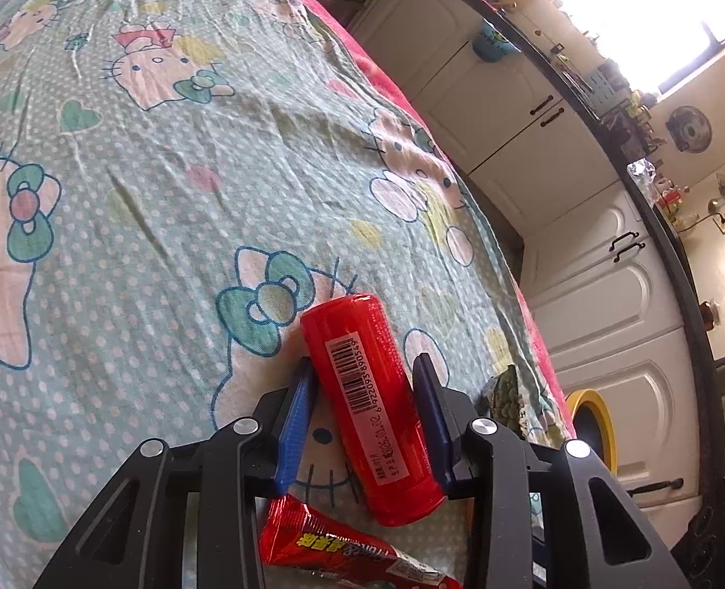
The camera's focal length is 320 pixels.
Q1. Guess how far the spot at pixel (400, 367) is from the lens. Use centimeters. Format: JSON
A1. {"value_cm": 11.4}

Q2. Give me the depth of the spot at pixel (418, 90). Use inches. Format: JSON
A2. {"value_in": 45.2}

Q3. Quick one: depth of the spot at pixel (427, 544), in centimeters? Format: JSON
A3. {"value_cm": 11.5}

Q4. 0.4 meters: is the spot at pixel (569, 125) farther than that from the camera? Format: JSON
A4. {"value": true}

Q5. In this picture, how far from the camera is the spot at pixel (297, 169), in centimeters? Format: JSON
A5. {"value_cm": 15.4}

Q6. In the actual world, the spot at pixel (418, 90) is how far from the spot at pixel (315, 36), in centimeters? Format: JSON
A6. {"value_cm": 114.7}

